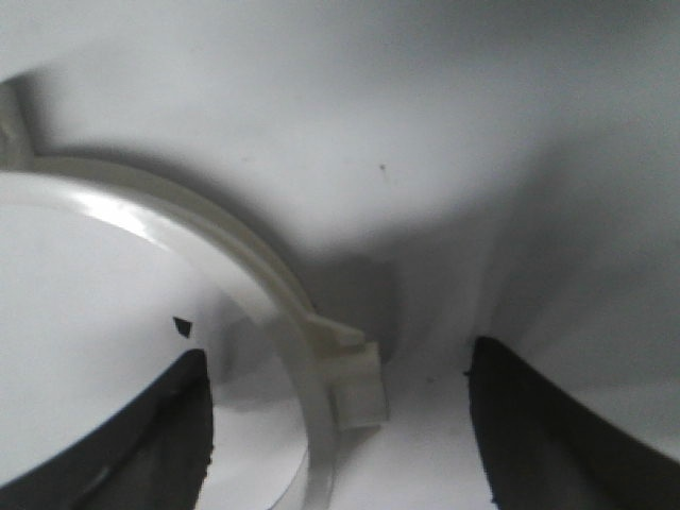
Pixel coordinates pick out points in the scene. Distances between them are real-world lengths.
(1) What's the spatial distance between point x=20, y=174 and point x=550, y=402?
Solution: 10.0 centimetres.
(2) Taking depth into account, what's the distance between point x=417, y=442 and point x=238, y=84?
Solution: 9.3 centimetres.
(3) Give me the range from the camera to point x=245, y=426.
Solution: 12.6 centimetres.
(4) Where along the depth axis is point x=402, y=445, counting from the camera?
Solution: 13.0 centimetres.
